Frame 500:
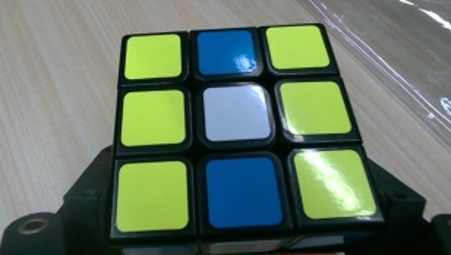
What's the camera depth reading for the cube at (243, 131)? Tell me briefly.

Estimated at 0.074 m.

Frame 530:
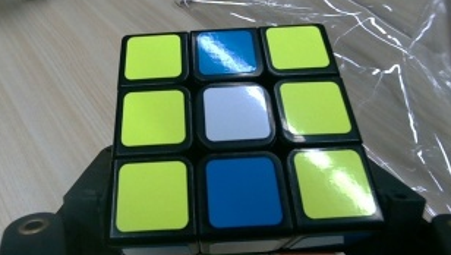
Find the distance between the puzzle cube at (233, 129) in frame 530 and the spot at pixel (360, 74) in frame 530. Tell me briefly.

Just about 0.165 m.

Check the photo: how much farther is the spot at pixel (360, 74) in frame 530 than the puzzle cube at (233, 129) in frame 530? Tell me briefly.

0.137 m, approximately.

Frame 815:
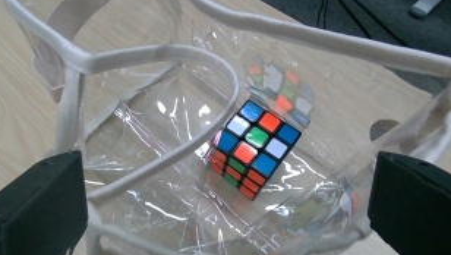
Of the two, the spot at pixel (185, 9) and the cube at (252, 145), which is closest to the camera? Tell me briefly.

Closer: the cube at (252, 145)

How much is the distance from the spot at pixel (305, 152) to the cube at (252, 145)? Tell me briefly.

Estimated: 0.090 m.

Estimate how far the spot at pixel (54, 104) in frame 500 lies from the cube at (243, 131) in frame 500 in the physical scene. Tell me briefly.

About 0.106 m, straight-line.

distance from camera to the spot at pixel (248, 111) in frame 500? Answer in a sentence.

The camera is 0.076 m from the spot at pixel (248, 111) in frame 500.

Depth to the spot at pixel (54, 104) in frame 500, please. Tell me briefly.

0.140 m.

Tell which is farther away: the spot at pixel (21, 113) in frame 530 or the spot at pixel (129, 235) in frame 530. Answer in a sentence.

I'd go with the spot at pixel (21, 113) in frame 530.

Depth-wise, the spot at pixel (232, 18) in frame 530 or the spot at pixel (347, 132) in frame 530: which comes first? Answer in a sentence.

That would be the spot at pixel (347, 132) in frame 530.

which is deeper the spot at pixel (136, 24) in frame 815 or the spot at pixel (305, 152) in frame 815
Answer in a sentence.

That's the spot at pixel (136, 24) in frame 815.

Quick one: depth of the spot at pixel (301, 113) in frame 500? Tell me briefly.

Around 0.077 m.

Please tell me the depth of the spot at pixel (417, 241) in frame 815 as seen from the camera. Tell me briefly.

Maybe 0.078 m.

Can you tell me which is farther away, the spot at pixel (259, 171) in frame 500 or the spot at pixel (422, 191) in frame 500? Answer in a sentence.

The spot at pixel (422, 191) in frame 500, it's more distant.

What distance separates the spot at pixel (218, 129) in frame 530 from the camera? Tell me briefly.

0.075 m, roughly.

